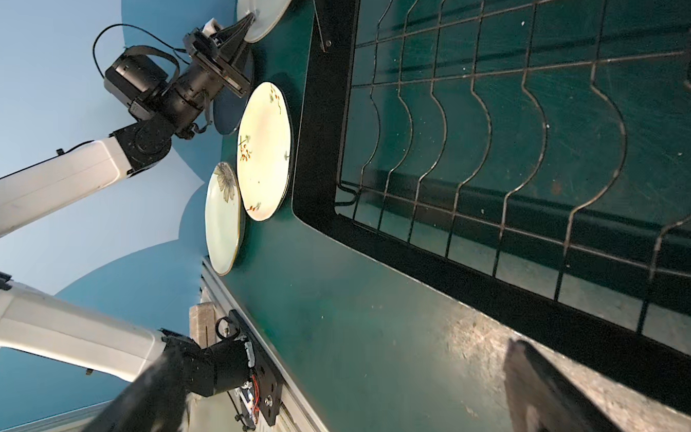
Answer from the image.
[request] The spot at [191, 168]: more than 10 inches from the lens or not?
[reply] yes
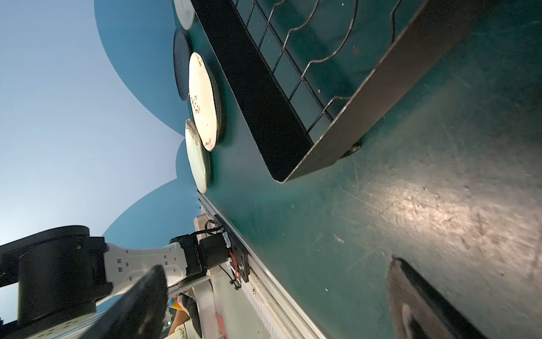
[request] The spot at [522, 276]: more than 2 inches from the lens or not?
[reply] yes
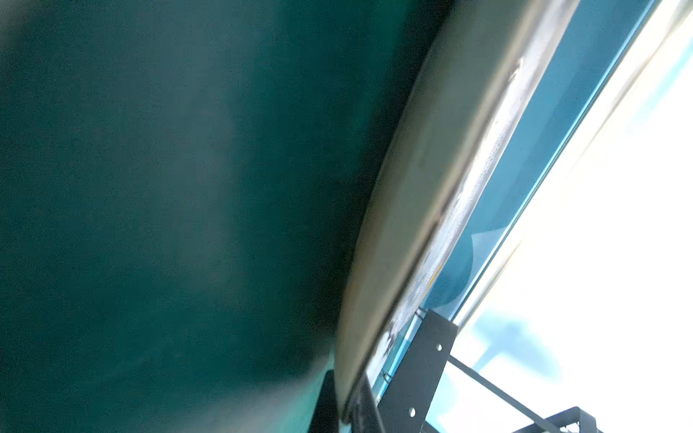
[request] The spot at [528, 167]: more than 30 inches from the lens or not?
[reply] no
